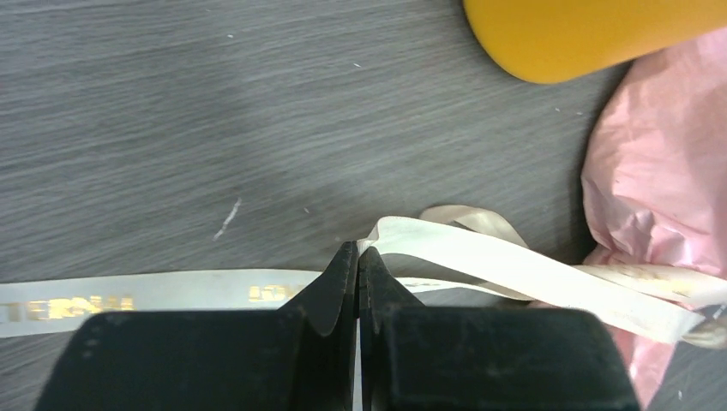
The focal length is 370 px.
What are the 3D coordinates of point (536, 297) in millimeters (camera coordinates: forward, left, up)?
(221, -104, -55)

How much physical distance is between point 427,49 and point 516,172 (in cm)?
10.4

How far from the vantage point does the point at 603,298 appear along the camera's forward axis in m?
0.22

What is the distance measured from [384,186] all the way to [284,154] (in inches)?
2.44

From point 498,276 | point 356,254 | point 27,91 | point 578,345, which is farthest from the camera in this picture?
point 498,276

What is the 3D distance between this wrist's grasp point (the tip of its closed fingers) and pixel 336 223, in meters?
0.07

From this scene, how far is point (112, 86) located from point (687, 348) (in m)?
0.48

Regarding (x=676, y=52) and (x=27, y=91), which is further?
(x=676, y=52)

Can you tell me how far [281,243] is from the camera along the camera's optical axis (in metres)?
0.21

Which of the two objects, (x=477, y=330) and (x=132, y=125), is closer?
(x=477, y=330)

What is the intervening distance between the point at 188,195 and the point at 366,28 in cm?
13.6

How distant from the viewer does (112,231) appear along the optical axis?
178 mm

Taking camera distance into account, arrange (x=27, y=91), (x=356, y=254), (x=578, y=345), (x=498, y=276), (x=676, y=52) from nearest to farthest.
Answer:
(x=578, y=345), (x=356, y=254), (x=27, y=91), (x=498, y=276), (x=676, y=52)

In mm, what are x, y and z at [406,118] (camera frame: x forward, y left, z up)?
(226, -26, 53)

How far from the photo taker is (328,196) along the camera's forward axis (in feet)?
0.70

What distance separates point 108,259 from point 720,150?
35.7cm

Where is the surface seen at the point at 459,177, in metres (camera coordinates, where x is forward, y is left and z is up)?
(0.241, -0.062, 0.019)

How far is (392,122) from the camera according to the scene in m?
0.22

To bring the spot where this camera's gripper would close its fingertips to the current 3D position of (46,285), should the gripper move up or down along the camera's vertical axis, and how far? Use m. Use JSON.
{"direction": "down", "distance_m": 0.019}

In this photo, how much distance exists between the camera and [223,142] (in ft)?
0.63

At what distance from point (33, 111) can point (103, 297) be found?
3.57 inches

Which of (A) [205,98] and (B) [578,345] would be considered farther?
(A) [205,98]

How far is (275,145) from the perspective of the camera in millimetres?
201

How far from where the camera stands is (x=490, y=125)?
0.25m

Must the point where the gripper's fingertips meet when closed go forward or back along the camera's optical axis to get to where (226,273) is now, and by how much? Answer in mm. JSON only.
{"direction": "forward", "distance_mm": 47}

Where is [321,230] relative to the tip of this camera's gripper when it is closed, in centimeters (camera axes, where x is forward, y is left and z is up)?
(6.3, 2.1, 0.4)

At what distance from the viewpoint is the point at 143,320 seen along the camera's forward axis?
0.03 metres
